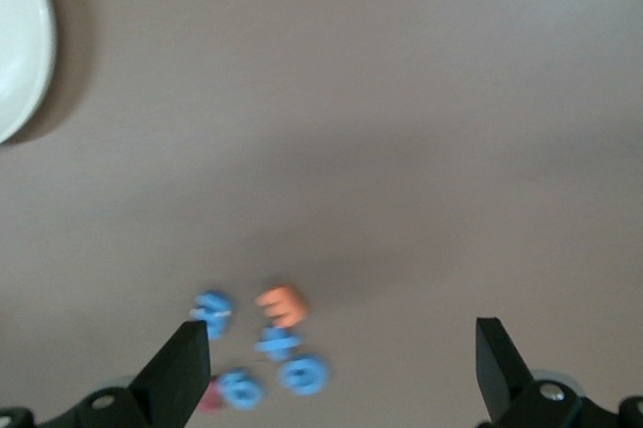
How far must I translate sideways so my jaws align with the plate near 24,13 (m)?

0.244 meters left.

What distance along the pointing axis separates the jaws from the plate near 24,13 (m)?

0.189 meters.

